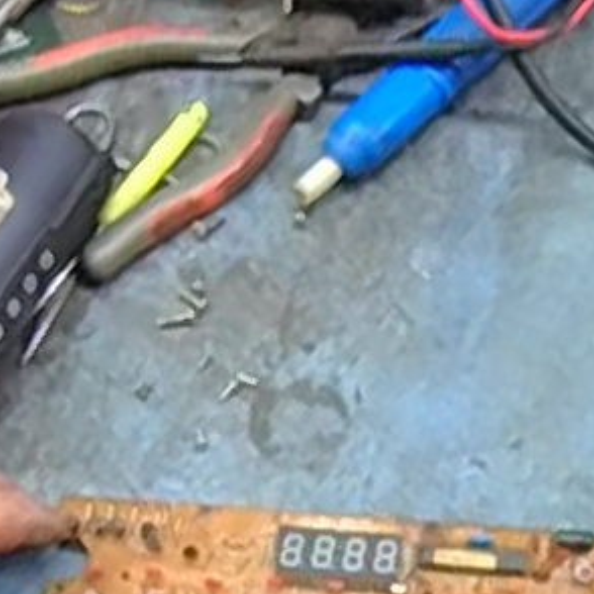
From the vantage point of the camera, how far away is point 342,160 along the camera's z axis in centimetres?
52.7

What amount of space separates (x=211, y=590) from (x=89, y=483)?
6.3 centimetres

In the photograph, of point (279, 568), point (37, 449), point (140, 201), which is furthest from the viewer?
point (140, 201)

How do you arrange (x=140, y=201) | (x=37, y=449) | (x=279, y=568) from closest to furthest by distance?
(x=279, y=568)
(x=37, y=449)
(x=140, y=201)

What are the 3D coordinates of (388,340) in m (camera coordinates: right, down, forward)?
(0.035, 0.017, 0.495)

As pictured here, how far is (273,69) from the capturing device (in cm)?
56.1

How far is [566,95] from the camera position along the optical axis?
56.6 centimetres

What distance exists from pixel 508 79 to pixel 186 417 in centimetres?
21.1

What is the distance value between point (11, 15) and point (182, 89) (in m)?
0.085

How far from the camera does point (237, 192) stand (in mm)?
535

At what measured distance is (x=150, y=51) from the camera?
56.7 centimetres

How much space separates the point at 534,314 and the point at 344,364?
76mm

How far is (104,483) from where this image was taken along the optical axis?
0.458 meters

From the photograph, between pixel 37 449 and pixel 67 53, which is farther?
pixel 67 53

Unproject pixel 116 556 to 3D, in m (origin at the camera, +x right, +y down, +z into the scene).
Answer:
(-0.061, 0.087, 0.432)

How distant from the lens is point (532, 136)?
0.557m

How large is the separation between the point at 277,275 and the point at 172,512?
0.114m

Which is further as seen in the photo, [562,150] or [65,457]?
[562,150]

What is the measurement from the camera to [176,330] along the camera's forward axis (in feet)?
1.622

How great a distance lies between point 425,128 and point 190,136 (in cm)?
9.7

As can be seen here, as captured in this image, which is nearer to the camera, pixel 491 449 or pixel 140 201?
pixel 491 449

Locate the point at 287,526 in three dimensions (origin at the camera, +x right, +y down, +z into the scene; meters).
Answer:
(-0.003, 0.076, 0.432)

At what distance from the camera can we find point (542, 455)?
1.528 feet
